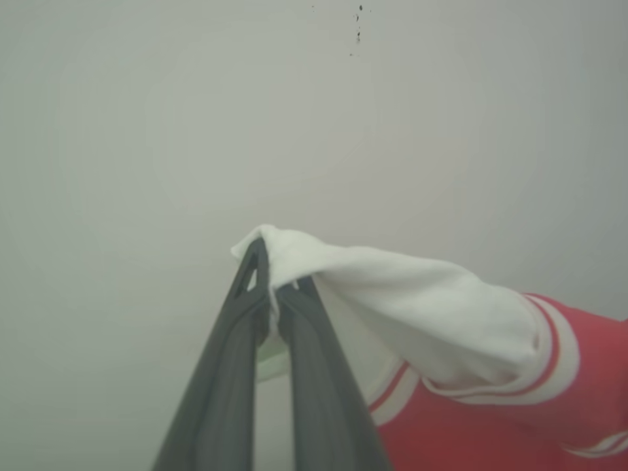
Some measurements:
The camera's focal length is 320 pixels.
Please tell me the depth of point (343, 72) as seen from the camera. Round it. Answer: 36 cm
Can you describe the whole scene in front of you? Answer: My dark grey gripper jaws are holding a piece of white fabric against a plain, pale background. The fabric runs down to the right, where it meets red fabric with white and red striped trim. A few small dark specks show near the top of the view.
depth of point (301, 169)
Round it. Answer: 37 cm
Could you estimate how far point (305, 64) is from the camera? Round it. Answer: 34 cm
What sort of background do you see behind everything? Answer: A plain, pale grey surface
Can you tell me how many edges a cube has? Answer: Twelve edges
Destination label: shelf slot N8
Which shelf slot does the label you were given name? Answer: Slot N8
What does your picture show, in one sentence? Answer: It shows gripper fingers pinching the white part of a red and white piece of cloth in front of a pale, plain background.
